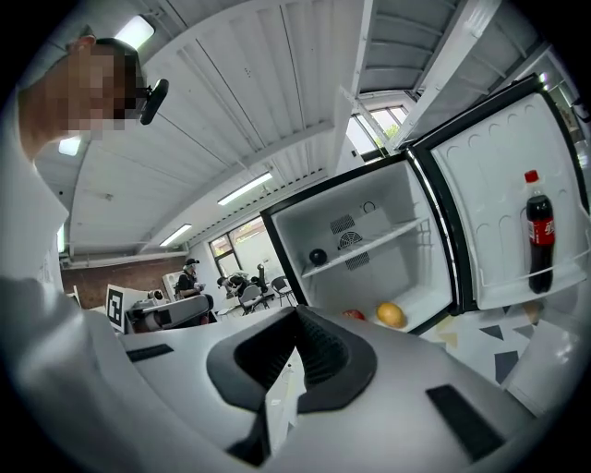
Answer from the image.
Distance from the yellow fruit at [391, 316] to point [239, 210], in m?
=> 4.188 m
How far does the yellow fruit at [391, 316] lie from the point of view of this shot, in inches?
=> 11.8 in
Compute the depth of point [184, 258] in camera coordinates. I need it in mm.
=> 3948 mm
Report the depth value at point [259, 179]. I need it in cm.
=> 239.4 cm
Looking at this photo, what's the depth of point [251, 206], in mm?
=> 3908 mm
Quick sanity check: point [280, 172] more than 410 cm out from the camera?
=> no
